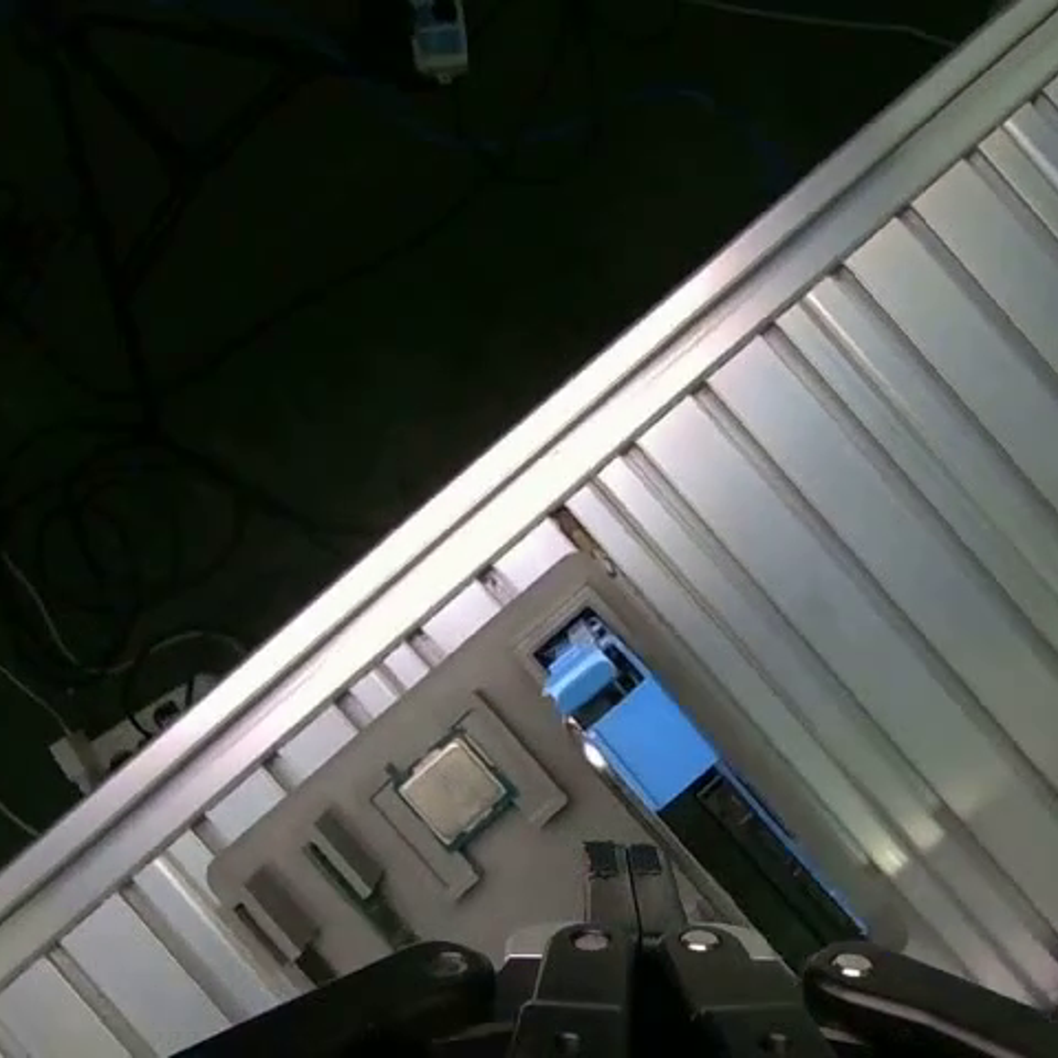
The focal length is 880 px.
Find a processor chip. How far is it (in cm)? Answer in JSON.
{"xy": [452, 787], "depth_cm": 34.6}
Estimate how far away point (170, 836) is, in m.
0.363
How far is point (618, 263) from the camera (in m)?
1.219
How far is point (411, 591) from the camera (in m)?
0.368
